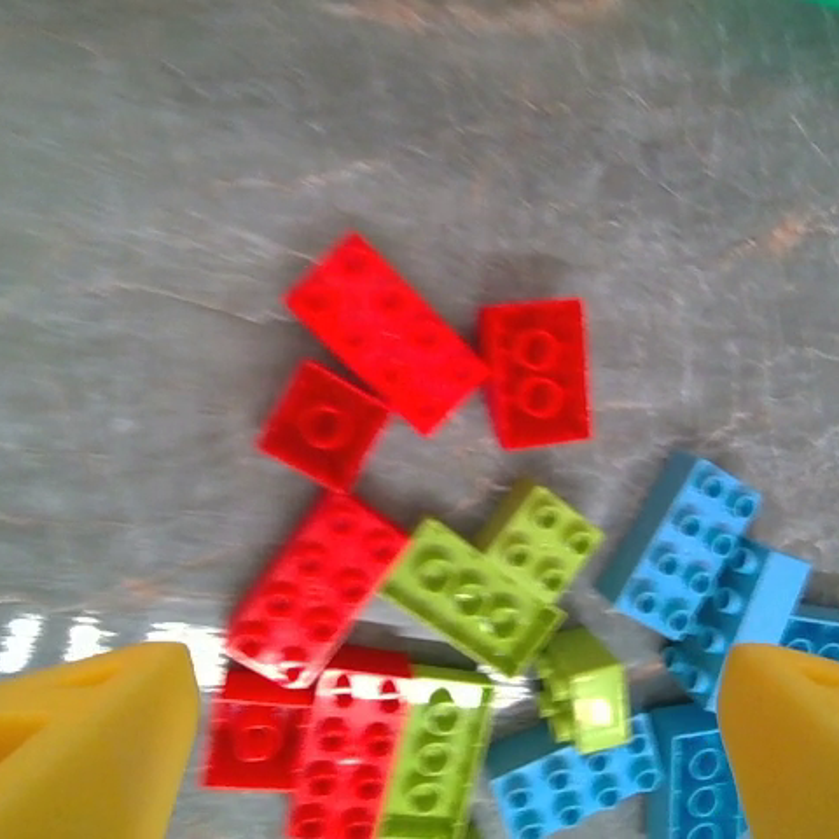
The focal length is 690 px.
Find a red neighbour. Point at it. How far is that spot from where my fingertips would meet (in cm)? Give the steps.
Where the fingertips would meet: pixel (456, 675), depth ~ 9.4 cm
Red neighbour: pixel (299, 612), depth ~ 22.4 cm
Forward = object depth - fingertip depth = 22.4 - 9.4 = 13.0 cm
Right of the fingertips ~ -4.9 cm
Down from the fingertips ~ 2.8 cm
Distance = sqrt(forward**2 + right**2 + down**2) = sqrt(13.0**2 + (-4.9)**2 + 2.8**2) = 14.2 cm
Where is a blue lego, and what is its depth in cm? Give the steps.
Position in the image: (659, 575)
Edge pixels: (635, 619), (721, 470)
Size in the image = sqrt((721 - 635)**2 + (619 - 470)**2) = 172 px
Real size ~ 6.2 cm
Distance = focal length * real size / size in the image = 690 * 6.2 / 172 = 24.9 cm
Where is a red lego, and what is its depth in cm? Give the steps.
Position in the image: (353, 298)
Edge pixels: (318, 266), (456, 404)
Size in the image = sqrt((456 - 318)**2 + (404 - 266)**2) = 195 px
Real size ~ 6.2 cm
Distance = focal length * real size / size in the image = 690 * 6.2 / 195 = 21.9 cm
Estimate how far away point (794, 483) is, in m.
0.282
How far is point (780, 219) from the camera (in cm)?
26.5
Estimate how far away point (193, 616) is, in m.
0.235
